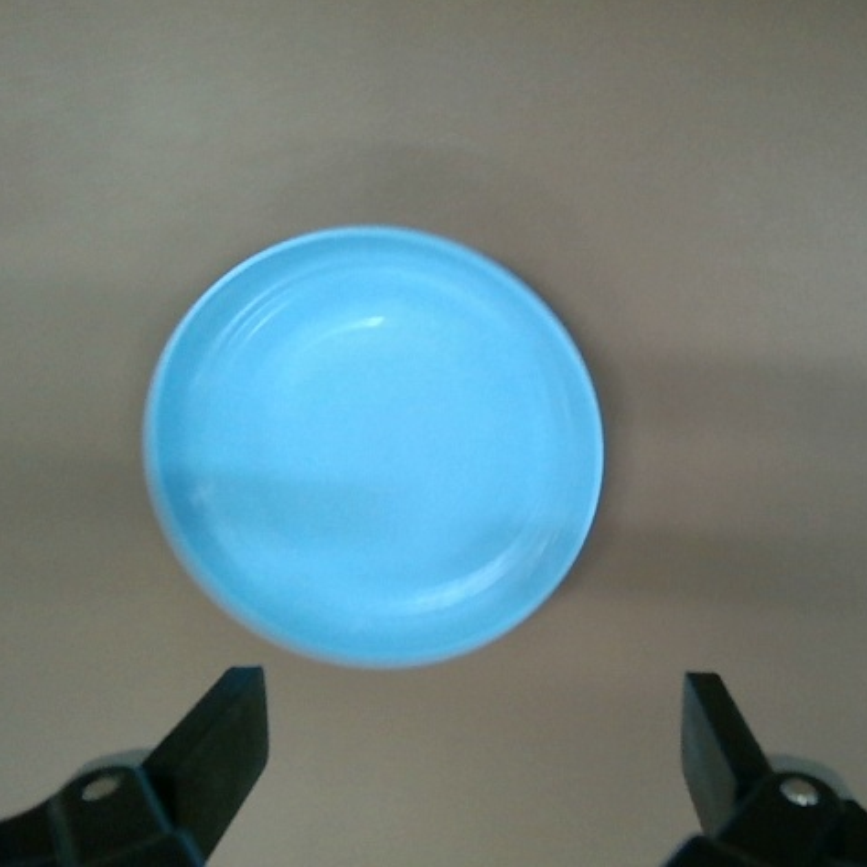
The gap from the gripper tips to the blue plate at column 374, row 450 is around 18.4 cm.
